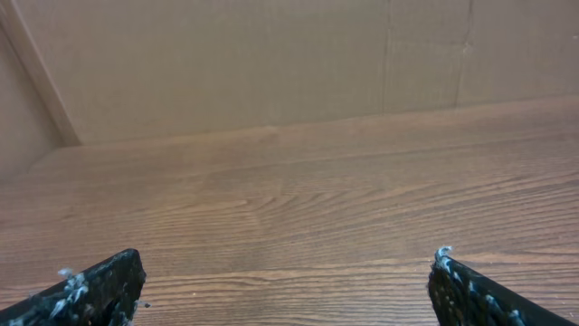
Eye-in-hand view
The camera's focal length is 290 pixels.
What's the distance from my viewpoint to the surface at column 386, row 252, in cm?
30.3cm
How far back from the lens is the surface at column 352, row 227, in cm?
33.8cm
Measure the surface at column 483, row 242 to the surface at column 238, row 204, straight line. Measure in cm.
29.0cm
